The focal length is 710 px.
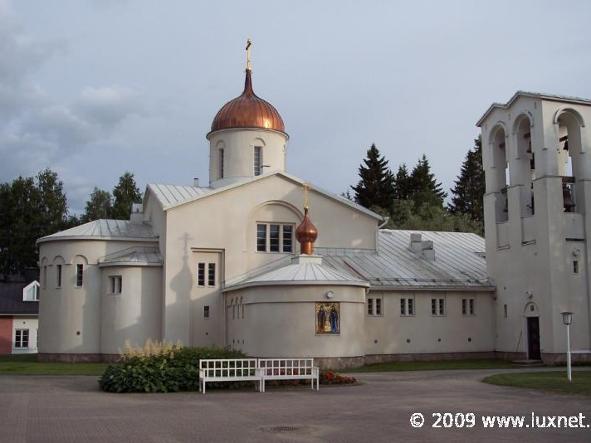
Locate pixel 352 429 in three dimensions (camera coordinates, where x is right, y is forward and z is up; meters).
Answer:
(1.08, 13.54, -3.95)

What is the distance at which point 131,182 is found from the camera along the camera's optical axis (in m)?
66.7

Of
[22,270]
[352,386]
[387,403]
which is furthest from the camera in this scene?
[22,270]

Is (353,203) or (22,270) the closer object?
(353,203)

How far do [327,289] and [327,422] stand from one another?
14.9 meters

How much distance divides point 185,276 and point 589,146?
784 inches

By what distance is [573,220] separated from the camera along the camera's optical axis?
1270 inches

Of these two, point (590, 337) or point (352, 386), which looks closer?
point (352, 386)

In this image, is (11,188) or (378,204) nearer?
(11,188)

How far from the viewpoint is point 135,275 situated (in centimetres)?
3411

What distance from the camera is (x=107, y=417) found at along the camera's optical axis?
15166mm

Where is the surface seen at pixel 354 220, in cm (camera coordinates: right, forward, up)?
(314, 3764, 7)

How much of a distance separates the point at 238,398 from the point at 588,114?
900 inches

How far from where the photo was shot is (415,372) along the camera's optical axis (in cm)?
2806

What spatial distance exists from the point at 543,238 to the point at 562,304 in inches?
120

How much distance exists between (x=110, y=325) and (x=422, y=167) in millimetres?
51441

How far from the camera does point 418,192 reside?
75470 mm

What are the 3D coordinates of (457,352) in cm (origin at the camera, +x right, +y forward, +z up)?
(812, 3555, -659)

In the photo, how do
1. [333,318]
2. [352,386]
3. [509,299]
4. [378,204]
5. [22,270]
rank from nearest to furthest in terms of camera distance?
[352,386] → [333,318] → [509,299] → [22,270] → [378,204]

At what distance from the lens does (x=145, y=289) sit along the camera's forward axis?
3426 centimetres

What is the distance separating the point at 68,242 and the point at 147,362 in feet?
51.7

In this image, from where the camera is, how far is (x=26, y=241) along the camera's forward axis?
6081 centimetres

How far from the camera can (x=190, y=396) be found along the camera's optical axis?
764 inches
